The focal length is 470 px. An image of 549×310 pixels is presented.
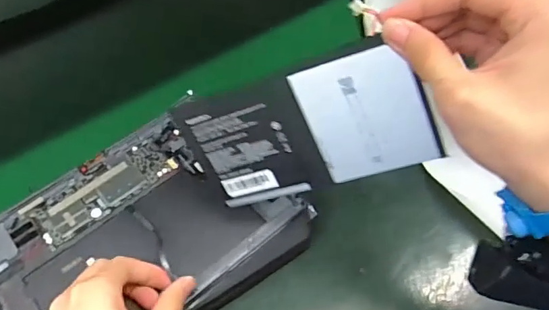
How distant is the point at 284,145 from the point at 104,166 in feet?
0.623

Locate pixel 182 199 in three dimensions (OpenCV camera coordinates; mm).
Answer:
(-86, 41, 436)

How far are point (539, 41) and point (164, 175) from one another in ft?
1.015

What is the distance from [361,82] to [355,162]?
5.9 centimetres

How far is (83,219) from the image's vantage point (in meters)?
0.397

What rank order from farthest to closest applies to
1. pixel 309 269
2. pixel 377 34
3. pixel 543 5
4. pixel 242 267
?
pixel 309 269
pixel 242 267
pixel 377 34
pixel 543 5

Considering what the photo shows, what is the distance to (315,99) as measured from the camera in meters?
0.304

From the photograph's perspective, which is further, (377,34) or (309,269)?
(309,269)

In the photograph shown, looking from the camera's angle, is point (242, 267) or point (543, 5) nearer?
point (543, 5)

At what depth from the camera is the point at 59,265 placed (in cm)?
37.6

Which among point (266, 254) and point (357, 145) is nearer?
point (357, 145)

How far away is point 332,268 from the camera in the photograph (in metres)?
0.421

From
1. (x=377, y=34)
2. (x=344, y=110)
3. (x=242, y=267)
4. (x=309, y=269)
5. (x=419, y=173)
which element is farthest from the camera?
(x=419, y=173)

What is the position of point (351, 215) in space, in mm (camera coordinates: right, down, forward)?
(74, 58, 447)

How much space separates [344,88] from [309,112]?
29mm

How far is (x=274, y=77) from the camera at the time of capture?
30.5cm

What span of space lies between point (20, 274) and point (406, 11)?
0.346 metres

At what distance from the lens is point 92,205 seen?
404mm

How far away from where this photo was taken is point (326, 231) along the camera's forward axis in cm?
43.9

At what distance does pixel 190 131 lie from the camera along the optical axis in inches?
13.65

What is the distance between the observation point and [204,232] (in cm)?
43.6

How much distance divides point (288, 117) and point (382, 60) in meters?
0.074

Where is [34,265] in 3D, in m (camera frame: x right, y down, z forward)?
(-0.194, 0.089, 0.379)
